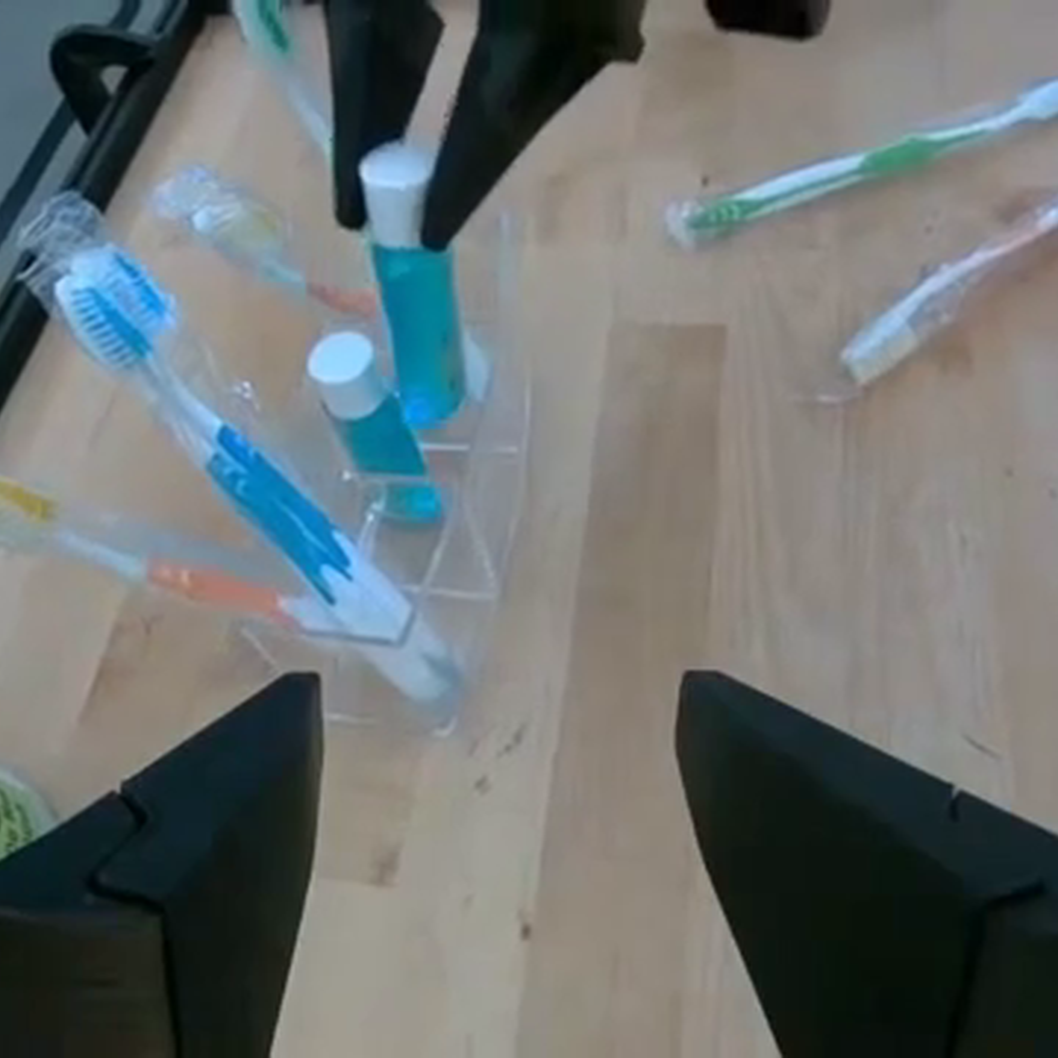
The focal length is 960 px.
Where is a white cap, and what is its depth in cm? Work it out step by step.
Pixel: (395, 166)
Edges: (396, 142), (396, 245)
Size in the image = 245 - 142 = 103 px
Real size: about 2.8 cm
Distance = focal length * real size / size in the image = 960 * 2.8 / 103 = 26.1 cm
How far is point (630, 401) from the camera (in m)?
0.394
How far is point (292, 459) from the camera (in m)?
0.417
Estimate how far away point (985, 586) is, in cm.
32.0
